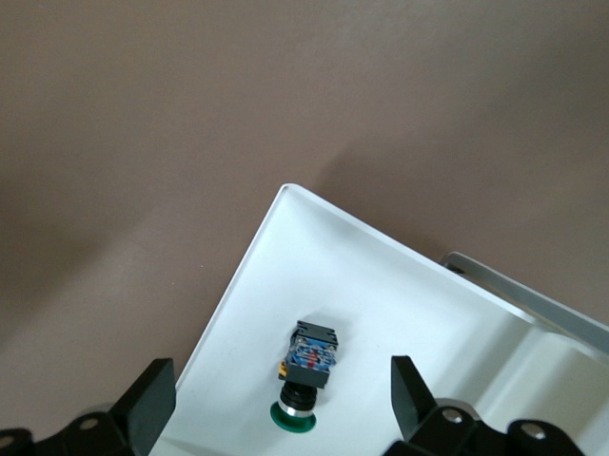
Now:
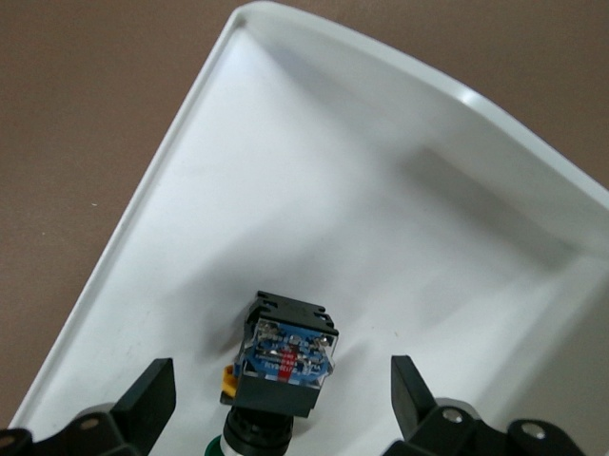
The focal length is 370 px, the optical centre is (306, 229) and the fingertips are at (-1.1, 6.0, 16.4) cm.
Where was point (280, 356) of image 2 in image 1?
[308, 355]
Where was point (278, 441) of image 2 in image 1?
[308, 400]
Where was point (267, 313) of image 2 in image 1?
[301, 333]
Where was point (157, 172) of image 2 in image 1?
[246, 259]
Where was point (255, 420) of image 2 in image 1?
[296, 389]
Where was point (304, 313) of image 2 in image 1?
[321, 333]
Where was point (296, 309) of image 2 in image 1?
[317, 330]
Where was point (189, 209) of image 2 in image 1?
[262, 278]
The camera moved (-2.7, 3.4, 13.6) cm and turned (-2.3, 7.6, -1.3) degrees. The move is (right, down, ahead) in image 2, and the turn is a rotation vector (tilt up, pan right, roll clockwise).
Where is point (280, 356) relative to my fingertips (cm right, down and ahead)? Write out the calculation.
Match in image 1: (308, 355)
Lens distortion: small
With the camera's turn undone = (308, 355) rotated by (2.3, -7.6, 1.3) degrees = (256, 339)
Disparity in x = 256 - 280 = -24 px
Pixels from centre = 256 - 306 = -50 px
Depth = (focal length * move right - pixels from centre * move ahead) / disparity = (370 * (-2.7) - (-50) * 13.6) / (-24) = (-999 - (-680)) / (-24) = -319 / (-24) = 13.3 cm
Right of the camera = (x - centre x) * depth / focal length = (280 - 306) * 13.3 / 370 = -0.9 cm
Down from the camera = (y - centre y) * depth / focal length = (356 - 229) * 13.3 / 370 = 4.6 cm
Offset = (right, down, depth) - fingertips = (-0.9, 4.6, 13.3) - (-1.1, 6.0, 16.4) = (0.2, -1.4, -3.1) cm
Between the fingers? maybe
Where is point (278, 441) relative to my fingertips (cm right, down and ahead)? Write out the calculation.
Match in image 1: (308, 400)
Lens distortion: small
With the camera's turn undone = (308, 400) rotated by (2.3, -7.6, 1.3) degrees = (255, 383)
Disparity in y = 383 - 441 = -58 px
Pixels from centre = 383 - 229 = 154 px
Depth = (focal length * move down - pixels from centre * move ahead) / disparity = (370 * 3.4 - 154 * 13.6) / (-58) = (1258 - 2094.4) / (-58) = -836.4 / (-58) = 14.4 cm
Right of the camera = (x - centre x) * depth / focal length = (278 - 306) * 14.4 / 370 = -1.1 cm
Down from the camera = (y - centre y) * depth / focal length = (441 - 229) * 14.4 / 370 = 8.3 cm
Offset = (right, down, depth) - fingertips = (-1.1, 8.3, 14.4) - (-1.1, 6.0, 16.4) = (0.0, 2.3, -2.0) cm
Between the fingers? no
